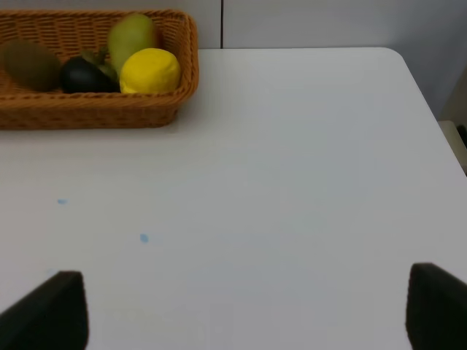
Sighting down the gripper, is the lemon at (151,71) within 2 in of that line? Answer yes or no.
No
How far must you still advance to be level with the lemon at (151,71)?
Close to 0.417 m.
